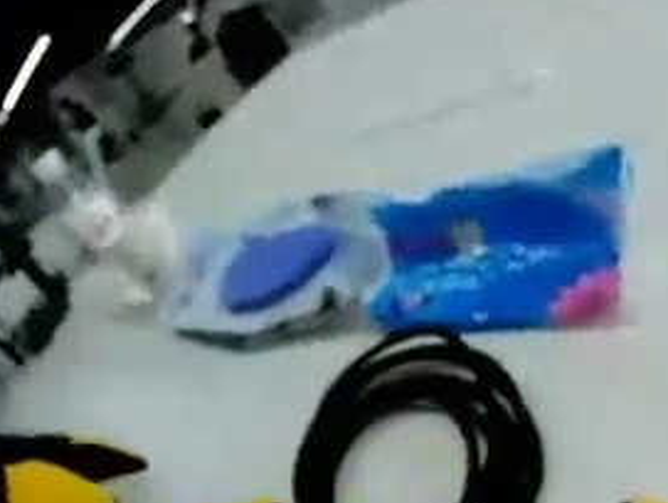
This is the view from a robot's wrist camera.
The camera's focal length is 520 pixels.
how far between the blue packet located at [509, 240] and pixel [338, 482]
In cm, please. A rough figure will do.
13 cm
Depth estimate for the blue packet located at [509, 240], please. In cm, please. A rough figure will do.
23 cm
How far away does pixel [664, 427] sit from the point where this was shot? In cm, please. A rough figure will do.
13 cm
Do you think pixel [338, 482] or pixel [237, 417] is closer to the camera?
pixel [338, 482]
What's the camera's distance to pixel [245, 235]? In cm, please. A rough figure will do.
43 cm
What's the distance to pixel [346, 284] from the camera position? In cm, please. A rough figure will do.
28 cm
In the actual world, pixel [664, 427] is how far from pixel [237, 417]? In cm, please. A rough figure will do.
22 cm
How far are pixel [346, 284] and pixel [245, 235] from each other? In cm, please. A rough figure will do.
18 cm
